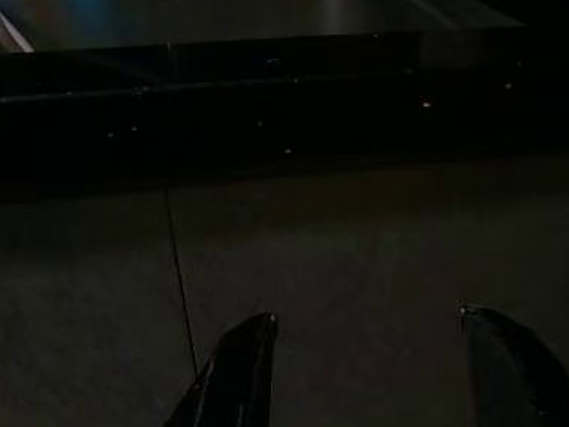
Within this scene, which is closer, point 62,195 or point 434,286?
point 62,195

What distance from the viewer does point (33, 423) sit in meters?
0.43

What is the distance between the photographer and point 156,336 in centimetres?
40.8

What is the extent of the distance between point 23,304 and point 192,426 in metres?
0.34

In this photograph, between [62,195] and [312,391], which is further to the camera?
[312,391]

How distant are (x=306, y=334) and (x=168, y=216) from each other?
0.451ft

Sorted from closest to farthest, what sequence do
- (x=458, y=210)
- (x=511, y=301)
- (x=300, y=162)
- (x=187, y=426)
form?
(x=187, y=426) < (x=300, y=162) < (x=458, y=210) < (x=511, y=301)

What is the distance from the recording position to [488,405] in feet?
0.31

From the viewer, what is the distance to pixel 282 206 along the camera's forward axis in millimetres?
370

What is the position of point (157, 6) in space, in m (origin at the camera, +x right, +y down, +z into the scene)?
(-0.140, -0.229, 0.700)

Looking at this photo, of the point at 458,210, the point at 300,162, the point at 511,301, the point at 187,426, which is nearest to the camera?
the point at 187,426

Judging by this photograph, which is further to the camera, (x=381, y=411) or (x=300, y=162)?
(x=381, y=411)

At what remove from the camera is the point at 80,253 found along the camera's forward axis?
36.4 cm

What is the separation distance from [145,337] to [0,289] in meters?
0.09

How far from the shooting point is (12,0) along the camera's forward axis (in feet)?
2.19

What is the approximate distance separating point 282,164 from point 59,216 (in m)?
0.13

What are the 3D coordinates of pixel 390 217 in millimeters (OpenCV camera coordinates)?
(67, 3, 388)

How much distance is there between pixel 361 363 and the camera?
457 millimetres

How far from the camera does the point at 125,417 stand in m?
0.44

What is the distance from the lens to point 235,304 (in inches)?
15.97

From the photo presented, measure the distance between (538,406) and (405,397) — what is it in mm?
432

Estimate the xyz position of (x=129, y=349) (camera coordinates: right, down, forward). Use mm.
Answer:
(-103, 91, 411)

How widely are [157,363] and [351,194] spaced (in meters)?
0.18
